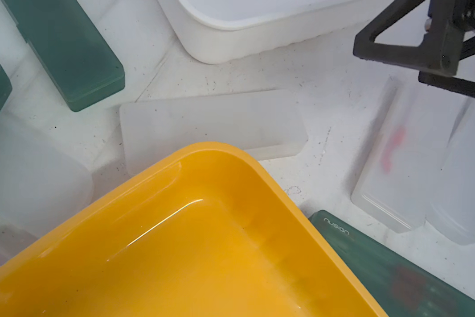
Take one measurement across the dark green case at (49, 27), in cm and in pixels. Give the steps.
Actual span ≈ 7.1 cm
Opposite edges: (27, 42), (80, 7)
Apparent span = √((80 − 27)² + (42 − 7)²) = 64 px
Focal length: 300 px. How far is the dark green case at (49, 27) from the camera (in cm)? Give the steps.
Distance = focal length × actual span ÷ apparent span = 300 × 7.1 ÷ 64 = 33.3 cm
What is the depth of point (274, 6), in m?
0.414
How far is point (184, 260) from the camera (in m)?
0.282
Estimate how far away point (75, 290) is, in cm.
26.0
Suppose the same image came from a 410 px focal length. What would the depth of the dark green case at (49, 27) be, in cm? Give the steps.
Distance = focal length × actual span ÷ apparent span = 410 × 7.1 ÷ 64 = 45.5 cm
